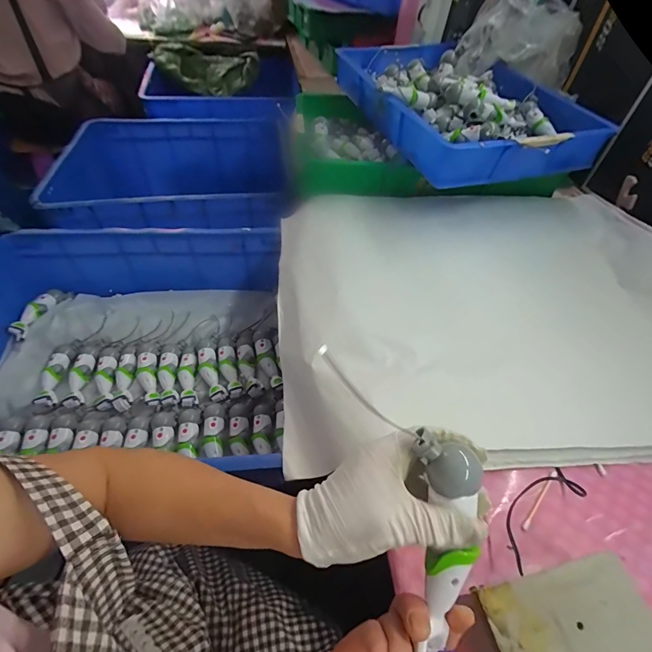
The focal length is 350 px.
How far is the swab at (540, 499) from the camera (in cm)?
35.2
